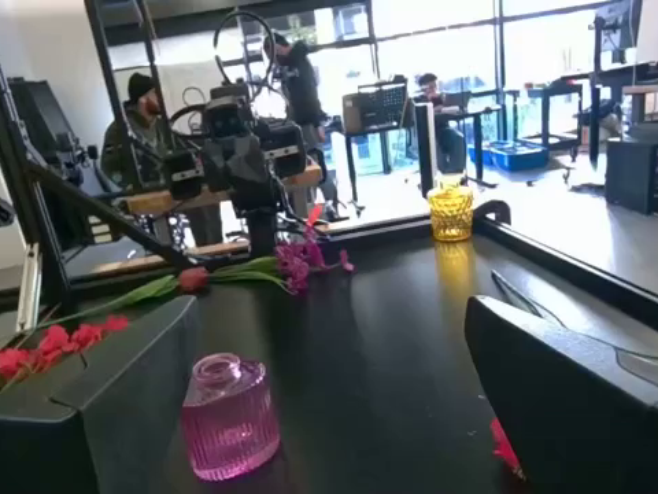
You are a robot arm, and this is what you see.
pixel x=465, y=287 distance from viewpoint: 57 cm.
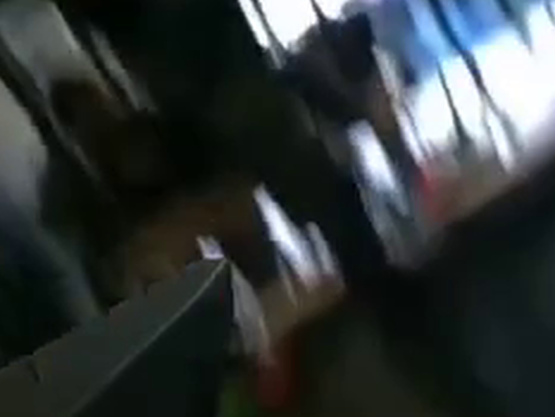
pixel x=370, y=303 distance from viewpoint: 73 cm.
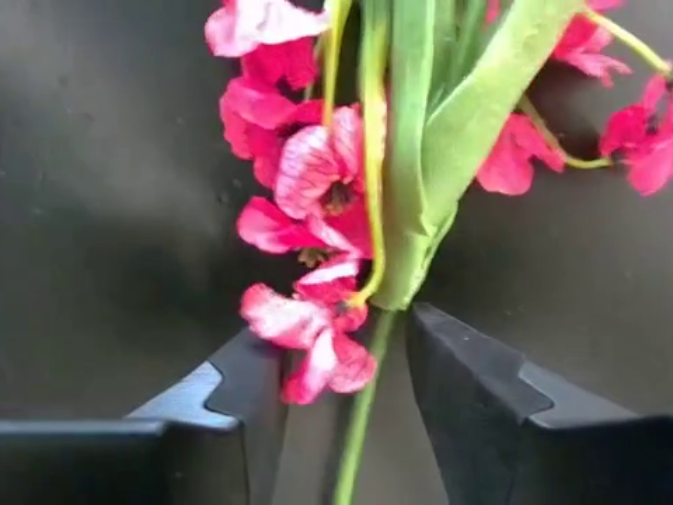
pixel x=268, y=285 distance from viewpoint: 13 cm.
